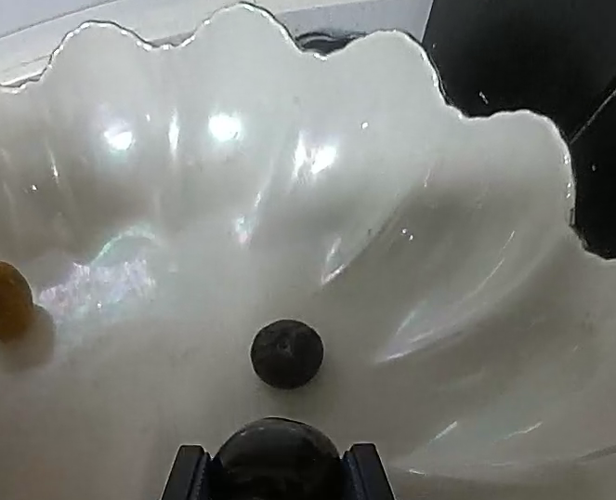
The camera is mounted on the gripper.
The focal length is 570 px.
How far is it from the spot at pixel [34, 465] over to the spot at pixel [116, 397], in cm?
3.7 centimeters.
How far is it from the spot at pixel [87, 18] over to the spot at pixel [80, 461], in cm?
20.4 centimeters.
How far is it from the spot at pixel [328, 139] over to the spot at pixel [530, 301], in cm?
9.0 centimeters.
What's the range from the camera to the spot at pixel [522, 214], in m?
0.157 meters.
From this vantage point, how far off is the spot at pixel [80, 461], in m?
0.165 meters.
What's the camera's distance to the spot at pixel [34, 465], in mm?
164 millimeters.
